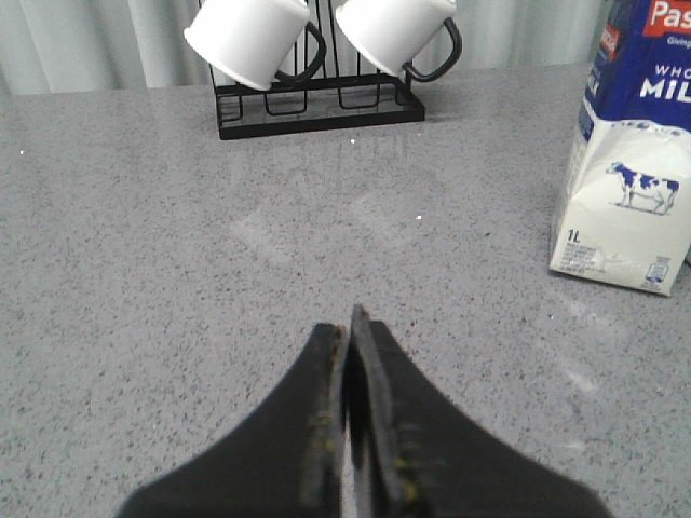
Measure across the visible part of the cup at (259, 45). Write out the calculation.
True span ≈ 12.9 cm
Edges: (190, 45), (325, 45)
Span in the image = 325 − 190 = 135 px
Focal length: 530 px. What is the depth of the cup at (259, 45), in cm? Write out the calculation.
Distance from the camera = focal length × true span / span in the image = 530 × 12.9 / 135 = 50.6 cm
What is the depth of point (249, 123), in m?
0.570
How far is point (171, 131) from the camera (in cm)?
57.4
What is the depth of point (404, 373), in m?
0.088
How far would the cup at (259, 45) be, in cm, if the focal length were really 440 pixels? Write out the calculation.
Distance from the camera = focal length × true span / span in the image = 440 × 12.9 / 135 = 42.0 cm
